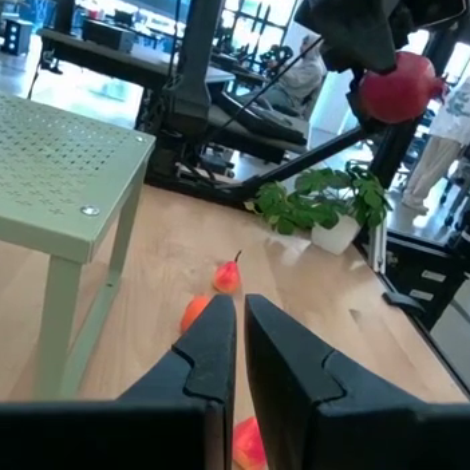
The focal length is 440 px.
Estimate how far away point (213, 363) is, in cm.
6.9
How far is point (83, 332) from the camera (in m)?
0.358
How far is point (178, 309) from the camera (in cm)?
43.1
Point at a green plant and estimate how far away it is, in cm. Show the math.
Position in the image: (334, 194)
Edge pixels: (245, 206), (384, 194)
Size in the image = √((384 − 245)² + (206 − 194)²) = 140 px
Actual size ≈ 22.0 cm
Distance from the camera = focal length × actual size ÷ size in the image = 440 × 22.0 ÷ 140 = 69.1 cm
